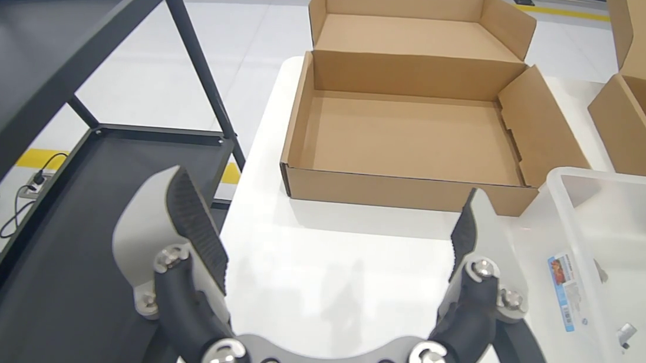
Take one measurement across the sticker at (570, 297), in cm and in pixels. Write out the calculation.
Physical span ≈ 5.6 cm
Edges: (559, 254), (578, 326)
Span in the image = √((578 - 559)² + (326 - 254)²) = 74 px
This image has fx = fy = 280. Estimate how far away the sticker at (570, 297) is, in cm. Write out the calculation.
Distance from the camera = focal length · physical span / span in the image = 280 · 5.6 / 74 = 21.2 cm
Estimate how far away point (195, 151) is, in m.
0.663
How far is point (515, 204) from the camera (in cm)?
29.6
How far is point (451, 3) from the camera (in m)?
0.528
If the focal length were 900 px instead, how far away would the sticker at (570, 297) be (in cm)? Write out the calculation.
Distance from the camera = focal length · physical span / span in the image = 900 · 5.6 / 74 = 68.1 cm
